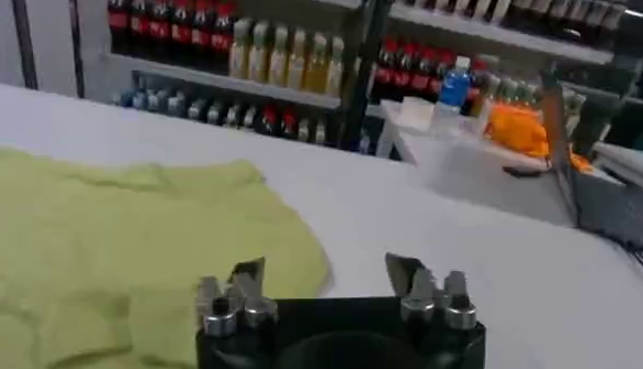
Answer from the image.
How far off is the surface at <136, 175> from whoever took this picture? Tell me briefly. Answer: Approximately 47.5 cm.
How far off is the surface at <629, 158> from whoever took this picture? Tell me briefly. Answer: Approximately 127.0 cm.
How far off is the surface at <373, 12> from whoever took this picture? Tell me briefly. Answer: Approximately 117.0 cm.
How far off is the surface at <167, 366> from whoever took this picture? Tell me briefly. Answer: Approximately 25.6 cm.
How far off is the surface at <514, 79> from whoever took this picture? Tell me briefly. Answer: Approximately 144.1 cm.
